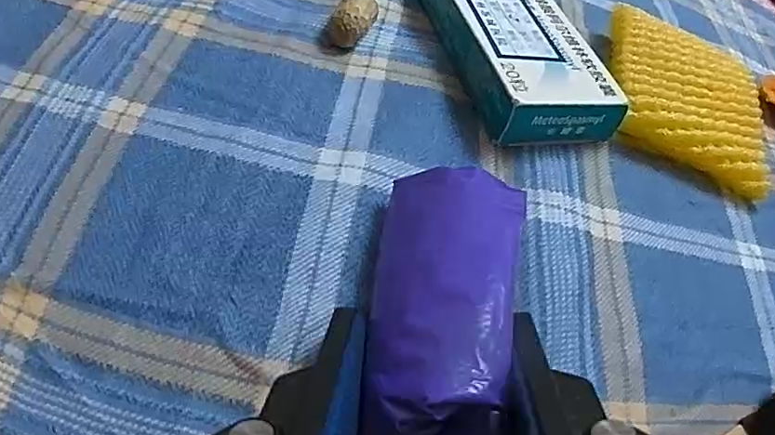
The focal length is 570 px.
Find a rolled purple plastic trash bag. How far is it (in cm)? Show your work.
Position in the image: (440, 320)
Edges: (365, 317), (511, 327)
Size in the image = √((511 - 365)² + (327 - 317)²) = 146 px
Actual size ≈ 3.0 cm
Depth = focal length × actual size / size in the image = 570 × 3.0 / 146 = 11.7 cm
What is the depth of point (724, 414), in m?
0.14
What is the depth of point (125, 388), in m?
0.10
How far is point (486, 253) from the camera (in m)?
0.12
